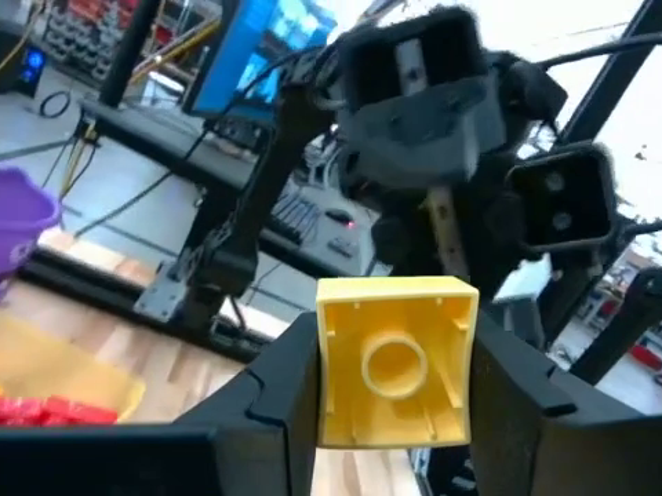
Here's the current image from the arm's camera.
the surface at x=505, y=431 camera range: 7 cm
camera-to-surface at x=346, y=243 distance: 131 cm
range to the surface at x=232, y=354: 66 cm
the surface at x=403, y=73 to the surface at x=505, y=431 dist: 16 cm
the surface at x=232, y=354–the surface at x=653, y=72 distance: 463 cm
